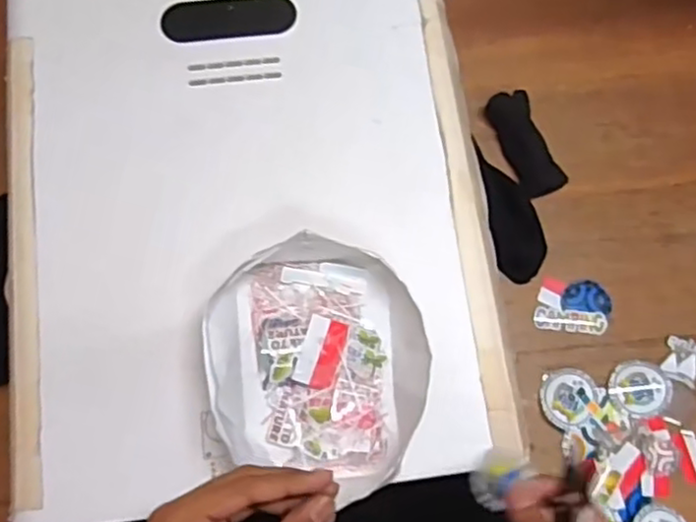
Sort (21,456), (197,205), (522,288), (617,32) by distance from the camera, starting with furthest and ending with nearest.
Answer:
(617,32) > (522,288) > (197,205) > (21,456)

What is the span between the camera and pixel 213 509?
1.209ft

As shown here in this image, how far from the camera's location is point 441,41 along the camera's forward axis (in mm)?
631

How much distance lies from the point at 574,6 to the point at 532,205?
28.4cm

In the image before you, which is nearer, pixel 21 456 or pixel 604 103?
pixel 21 456

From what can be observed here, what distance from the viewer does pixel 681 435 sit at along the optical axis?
2.302 feet

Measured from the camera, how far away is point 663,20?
0.845 meters

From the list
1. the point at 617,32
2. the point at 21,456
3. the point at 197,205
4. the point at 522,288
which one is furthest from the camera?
the point at 617,32

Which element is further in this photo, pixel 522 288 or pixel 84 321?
pixel 522 288

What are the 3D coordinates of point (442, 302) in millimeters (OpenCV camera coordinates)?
(79, 35, 568)

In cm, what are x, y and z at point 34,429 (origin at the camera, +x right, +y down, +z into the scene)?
(-24.3, 13.1, 52.9)

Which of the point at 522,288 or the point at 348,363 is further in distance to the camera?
the point at 522,288

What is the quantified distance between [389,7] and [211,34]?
166mm

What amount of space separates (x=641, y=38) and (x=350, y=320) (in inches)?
22.01

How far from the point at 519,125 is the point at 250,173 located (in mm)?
349

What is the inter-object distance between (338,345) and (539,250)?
12.26 inches

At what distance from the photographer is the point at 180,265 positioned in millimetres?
574

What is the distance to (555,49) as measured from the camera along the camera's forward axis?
83.0 cm

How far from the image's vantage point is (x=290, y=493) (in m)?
0.380

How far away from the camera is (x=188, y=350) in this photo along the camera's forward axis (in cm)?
55.7

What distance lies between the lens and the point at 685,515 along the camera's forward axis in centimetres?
67.7

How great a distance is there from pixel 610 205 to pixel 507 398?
32.6 cm

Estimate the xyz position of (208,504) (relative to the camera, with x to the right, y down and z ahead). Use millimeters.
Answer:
(-76, 132, 369)
